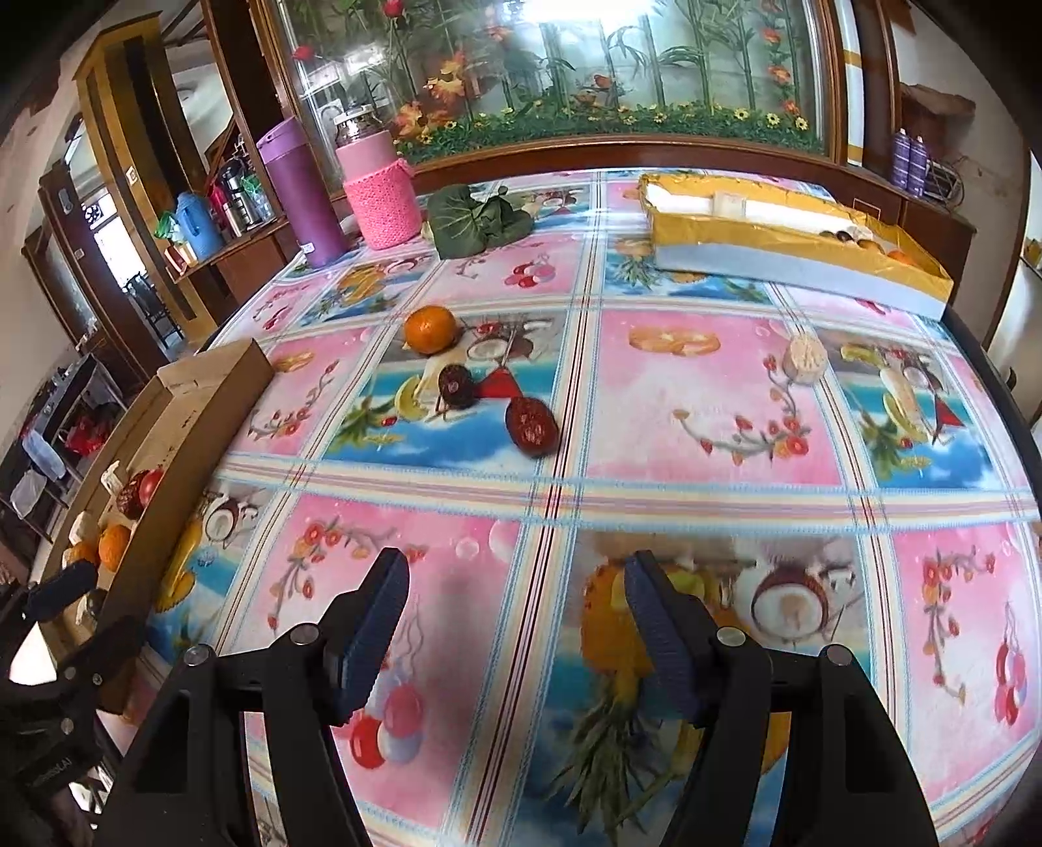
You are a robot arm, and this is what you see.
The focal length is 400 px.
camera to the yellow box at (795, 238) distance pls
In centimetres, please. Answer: ~19.9 centimetres
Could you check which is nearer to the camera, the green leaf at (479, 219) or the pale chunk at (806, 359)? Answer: the pale chunk
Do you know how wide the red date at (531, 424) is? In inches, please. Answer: ~0.8 inches
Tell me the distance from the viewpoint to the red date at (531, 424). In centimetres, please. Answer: ~17.2 centimetres
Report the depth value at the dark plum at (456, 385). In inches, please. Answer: ~7.9 inches
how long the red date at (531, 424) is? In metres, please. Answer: ~0.031 metres
